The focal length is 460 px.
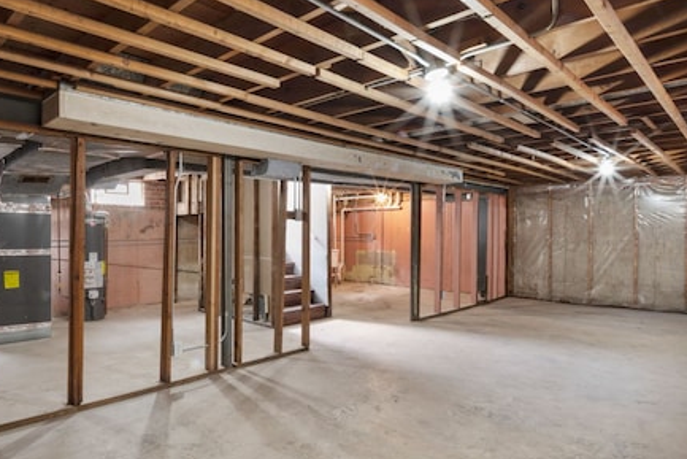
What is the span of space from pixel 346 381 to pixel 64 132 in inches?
114

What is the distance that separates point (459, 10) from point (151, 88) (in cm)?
184

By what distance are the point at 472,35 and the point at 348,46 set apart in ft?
2.16

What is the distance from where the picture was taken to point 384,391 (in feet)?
12.1

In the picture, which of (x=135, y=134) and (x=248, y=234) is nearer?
(x=135, y=134)

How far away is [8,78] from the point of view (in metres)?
2.54

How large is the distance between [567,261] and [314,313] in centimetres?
482

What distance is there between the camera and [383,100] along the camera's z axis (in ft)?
10.4

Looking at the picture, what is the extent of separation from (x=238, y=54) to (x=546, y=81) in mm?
1993

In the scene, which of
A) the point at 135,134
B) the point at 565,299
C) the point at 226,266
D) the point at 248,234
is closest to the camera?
the point at 135,134

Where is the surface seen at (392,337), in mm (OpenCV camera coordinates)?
(579, 1324, 5634)

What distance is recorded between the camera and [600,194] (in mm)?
8259

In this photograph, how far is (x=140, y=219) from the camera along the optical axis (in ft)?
25.5

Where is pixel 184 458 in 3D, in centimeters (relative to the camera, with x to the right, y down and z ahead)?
(-90, 130, 250)

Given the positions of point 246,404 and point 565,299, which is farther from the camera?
point 565,299

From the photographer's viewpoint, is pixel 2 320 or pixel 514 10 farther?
pixel 2 320

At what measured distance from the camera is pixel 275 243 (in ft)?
15.2

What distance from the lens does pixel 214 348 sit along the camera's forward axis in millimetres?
4022

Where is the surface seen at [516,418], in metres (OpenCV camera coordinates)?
(1.18, 1.31, 3.24)

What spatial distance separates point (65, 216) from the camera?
22.7ft

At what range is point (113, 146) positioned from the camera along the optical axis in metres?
3.46

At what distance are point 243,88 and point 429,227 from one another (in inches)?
305

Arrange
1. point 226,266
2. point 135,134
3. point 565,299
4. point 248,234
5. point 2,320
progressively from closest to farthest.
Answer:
point 135,134 → point 226,266 → point 2,320 → point 248,234 → point 565,299
